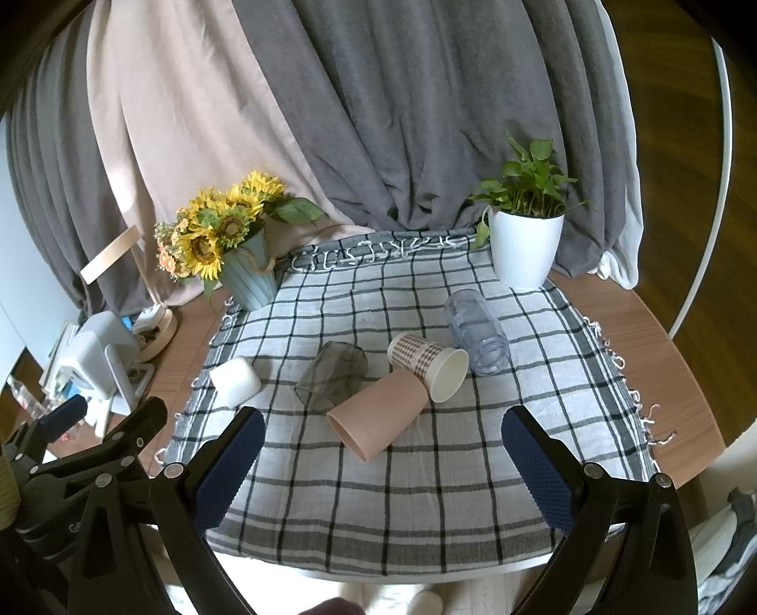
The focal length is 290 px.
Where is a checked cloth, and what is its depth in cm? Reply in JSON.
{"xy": [426, 478], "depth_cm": 29.8}
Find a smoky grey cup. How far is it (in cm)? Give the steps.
Position in the image: (332, 375)
Opposite edges: (311, 411), (355, 346)
Span in pixels = sqrt((355 - 311)^2 + (411 - 346)^2) = 78 px
Real span ≈ 12.0 cm
Distance from the camera = focal length * real span / span in pixels = 290 * 12.0 / 78 = 44.6 cm
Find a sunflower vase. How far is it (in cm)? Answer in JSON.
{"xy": [249, 275], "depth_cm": 53.7}
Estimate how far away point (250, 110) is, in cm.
43.2
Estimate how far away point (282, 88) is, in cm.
41.5
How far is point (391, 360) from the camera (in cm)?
40.2
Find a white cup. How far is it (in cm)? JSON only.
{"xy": [235, 380], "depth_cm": 39.1}
